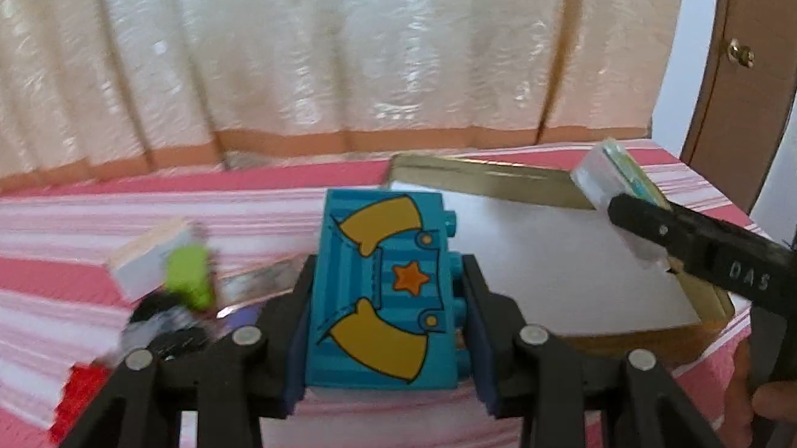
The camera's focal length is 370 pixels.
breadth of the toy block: 38 mm
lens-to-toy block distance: 96 mm
